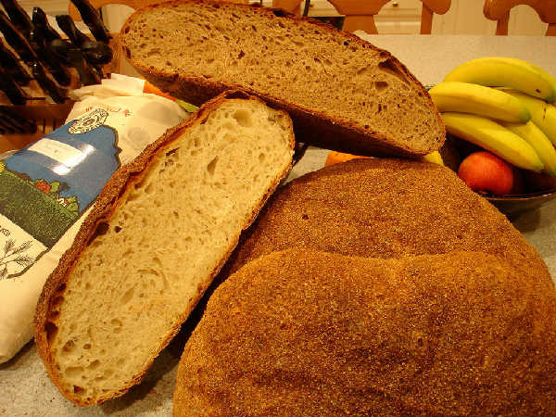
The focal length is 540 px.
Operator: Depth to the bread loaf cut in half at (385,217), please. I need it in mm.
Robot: 541 mm
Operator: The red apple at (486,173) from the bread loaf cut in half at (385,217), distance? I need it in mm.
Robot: 195 mm
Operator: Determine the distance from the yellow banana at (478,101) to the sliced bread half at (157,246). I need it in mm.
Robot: 421 mm
